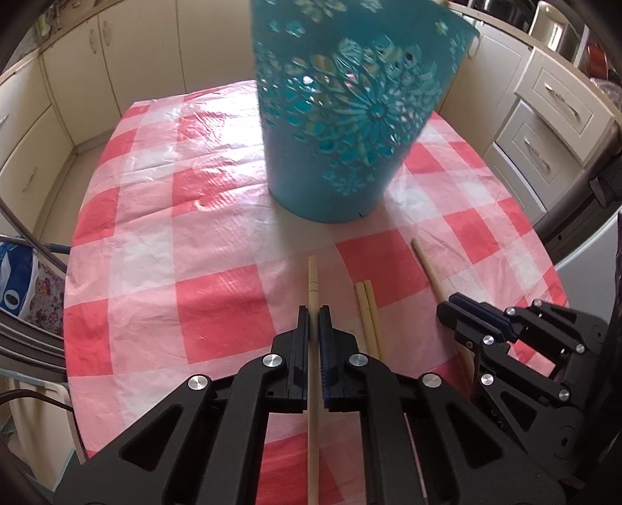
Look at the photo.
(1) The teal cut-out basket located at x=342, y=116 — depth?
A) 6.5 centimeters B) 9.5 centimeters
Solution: B
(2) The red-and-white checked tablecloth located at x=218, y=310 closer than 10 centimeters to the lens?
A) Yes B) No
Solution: B
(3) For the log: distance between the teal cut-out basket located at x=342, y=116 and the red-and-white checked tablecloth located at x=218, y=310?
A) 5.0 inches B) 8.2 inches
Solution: A
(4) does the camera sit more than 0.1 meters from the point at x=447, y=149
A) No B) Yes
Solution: B
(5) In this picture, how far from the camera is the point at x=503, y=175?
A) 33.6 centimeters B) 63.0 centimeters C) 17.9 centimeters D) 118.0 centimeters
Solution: B
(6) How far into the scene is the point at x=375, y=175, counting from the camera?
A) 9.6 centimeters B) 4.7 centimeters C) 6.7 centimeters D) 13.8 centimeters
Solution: D
